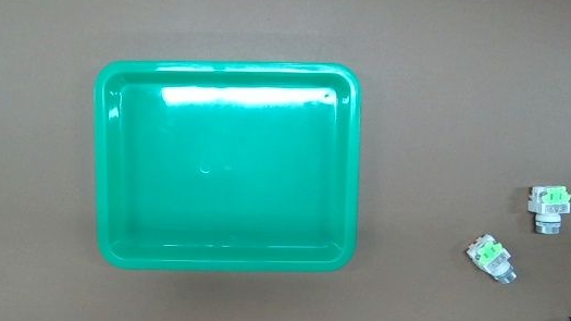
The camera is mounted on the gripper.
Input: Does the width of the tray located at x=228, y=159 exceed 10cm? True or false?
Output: True.
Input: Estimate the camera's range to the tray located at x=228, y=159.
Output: I'd say 55.8cm.
